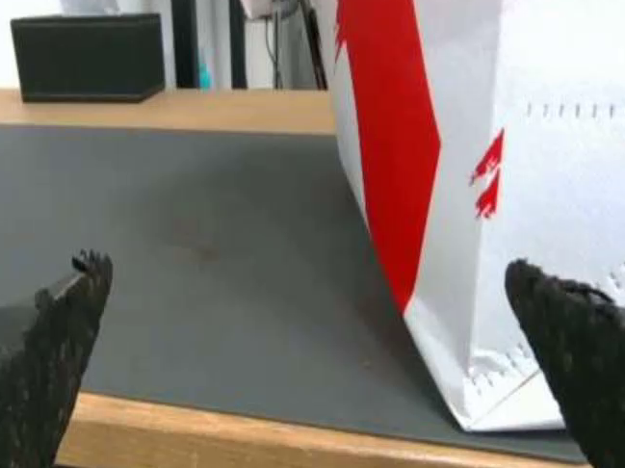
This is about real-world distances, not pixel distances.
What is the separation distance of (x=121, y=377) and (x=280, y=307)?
0.095m

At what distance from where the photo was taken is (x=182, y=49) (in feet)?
3.083

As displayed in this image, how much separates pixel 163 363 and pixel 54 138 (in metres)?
0.415

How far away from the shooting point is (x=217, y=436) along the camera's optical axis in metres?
0.201

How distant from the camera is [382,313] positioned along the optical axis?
27.3 cm

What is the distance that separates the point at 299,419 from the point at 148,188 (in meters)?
0.272

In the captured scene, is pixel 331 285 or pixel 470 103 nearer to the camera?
pixel 470 103

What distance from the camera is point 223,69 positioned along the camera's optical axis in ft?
4.822

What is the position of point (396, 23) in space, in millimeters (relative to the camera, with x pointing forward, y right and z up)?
(194, 33, 63)

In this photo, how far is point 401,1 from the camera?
190 mm

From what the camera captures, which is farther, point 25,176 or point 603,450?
point 25,176

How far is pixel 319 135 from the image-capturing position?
1.852 ft

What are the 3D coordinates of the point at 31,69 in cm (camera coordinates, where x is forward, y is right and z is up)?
(69.8, -44.1, 19.4)

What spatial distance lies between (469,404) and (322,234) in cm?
17.2

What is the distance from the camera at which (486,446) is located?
7.91 inches

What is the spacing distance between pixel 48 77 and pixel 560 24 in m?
0.741

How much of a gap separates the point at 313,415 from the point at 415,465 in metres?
0.046

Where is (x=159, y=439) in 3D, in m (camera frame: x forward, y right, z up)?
(0.204, -0.070, -0.071)

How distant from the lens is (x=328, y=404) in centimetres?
21.4

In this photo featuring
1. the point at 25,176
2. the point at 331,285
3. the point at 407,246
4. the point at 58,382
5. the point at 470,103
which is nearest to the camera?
the point at 58,382

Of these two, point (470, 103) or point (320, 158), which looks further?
point (320, 158)

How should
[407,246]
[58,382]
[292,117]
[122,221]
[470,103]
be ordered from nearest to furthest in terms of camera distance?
[58,382] < [470,103] < [407,246] < [122,221] < [292,117]

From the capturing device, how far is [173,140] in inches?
21.29
